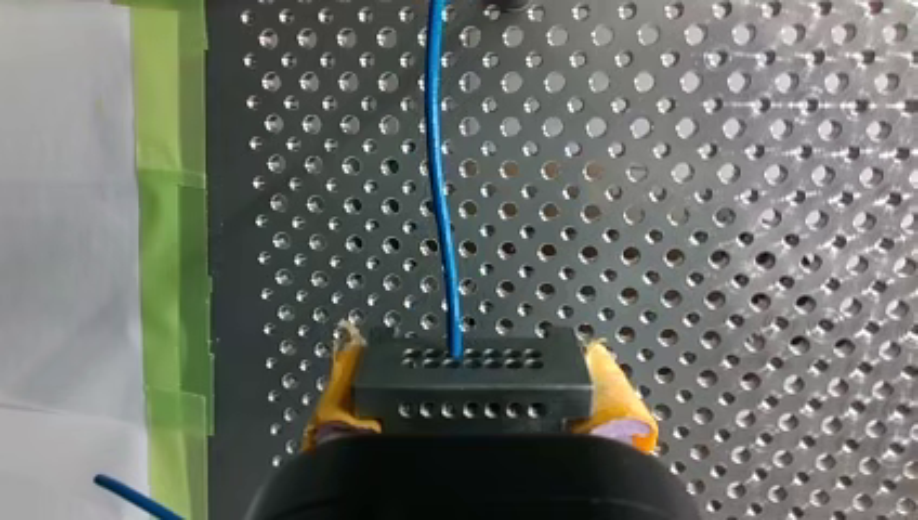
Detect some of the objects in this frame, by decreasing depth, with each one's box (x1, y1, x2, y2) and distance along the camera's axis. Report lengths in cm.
- white paper sheet: [0, 2, 147, 520]; 40.0 cm
- green tape: [119, 0, 212, 520]; 32.9 cm

